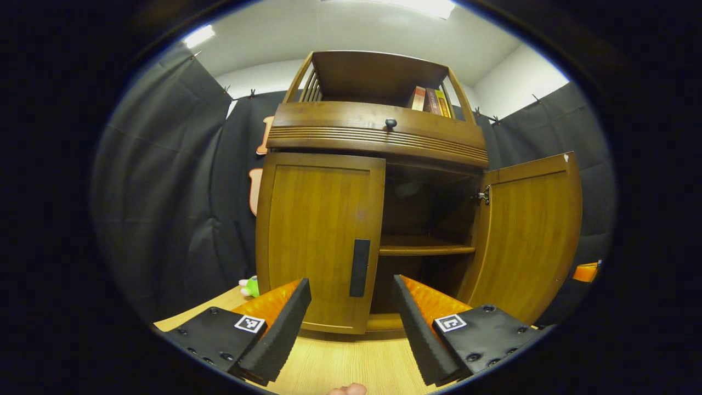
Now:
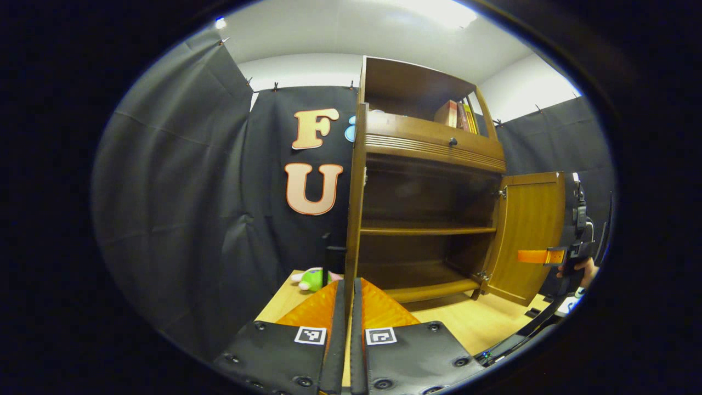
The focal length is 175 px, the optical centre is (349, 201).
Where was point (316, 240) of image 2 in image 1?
hidden
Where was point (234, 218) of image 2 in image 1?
[201, 220]
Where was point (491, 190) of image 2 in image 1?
[470, 192]
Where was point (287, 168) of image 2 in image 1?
[251, 173]
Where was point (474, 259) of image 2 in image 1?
[447, 285]
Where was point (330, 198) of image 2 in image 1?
hidden
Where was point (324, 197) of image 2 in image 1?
hidden
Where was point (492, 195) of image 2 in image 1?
[471, 200]
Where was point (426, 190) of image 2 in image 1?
[391, 196]
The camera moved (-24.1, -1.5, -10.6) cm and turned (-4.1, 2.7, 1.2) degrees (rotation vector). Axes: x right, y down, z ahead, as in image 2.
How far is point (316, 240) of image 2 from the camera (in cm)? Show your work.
In image 1: hidden, so can't triangulate
Estimated depth ≈ 96.3 cm
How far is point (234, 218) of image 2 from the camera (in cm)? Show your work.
In image 1: (201, 220)
Lens distortion: too large to triangulate
Estimated depth ≈ 78.9 cm
